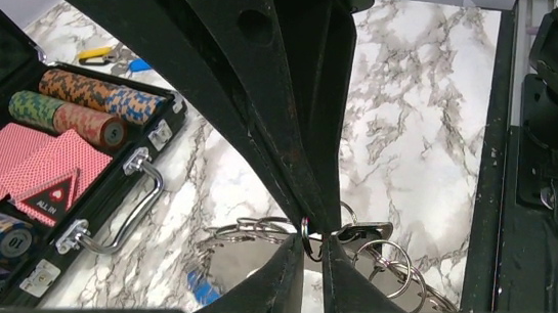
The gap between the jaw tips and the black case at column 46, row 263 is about 32.2 cm.
